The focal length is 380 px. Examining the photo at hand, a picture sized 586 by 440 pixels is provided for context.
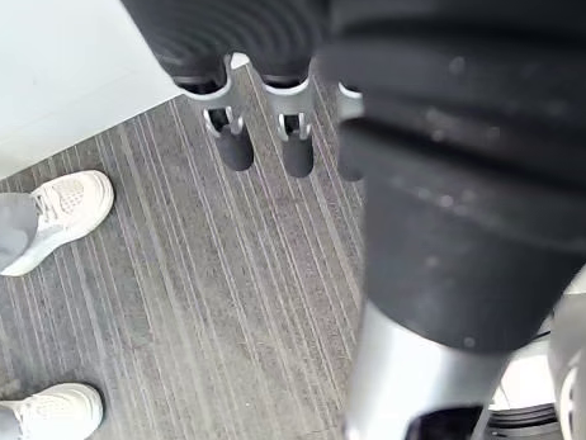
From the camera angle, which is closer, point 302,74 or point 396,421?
point 396,421

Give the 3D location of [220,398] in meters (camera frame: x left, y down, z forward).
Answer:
(0.120, 0.302, 0.678)

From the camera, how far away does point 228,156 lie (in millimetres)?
183

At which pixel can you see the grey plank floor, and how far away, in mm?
[212,321], 697 mm

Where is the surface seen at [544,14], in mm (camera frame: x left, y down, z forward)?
(-34, -28, 48)

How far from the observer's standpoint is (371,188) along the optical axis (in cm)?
6.3

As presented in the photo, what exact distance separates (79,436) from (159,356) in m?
0.18

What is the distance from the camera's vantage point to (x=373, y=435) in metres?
0.07

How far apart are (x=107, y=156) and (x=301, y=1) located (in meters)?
0.80

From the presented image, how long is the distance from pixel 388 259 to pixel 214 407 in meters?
0.70

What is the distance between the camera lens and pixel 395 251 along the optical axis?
62 millimetres

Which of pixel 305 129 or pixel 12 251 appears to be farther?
pixel 12 251

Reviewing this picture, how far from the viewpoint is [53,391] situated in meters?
0.74

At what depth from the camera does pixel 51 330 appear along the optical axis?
782mm

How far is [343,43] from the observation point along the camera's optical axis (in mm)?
63

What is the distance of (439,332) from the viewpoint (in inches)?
2.40

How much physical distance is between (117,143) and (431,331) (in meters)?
0.83

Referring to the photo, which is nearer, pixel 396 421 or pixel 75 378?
pixel 396 421
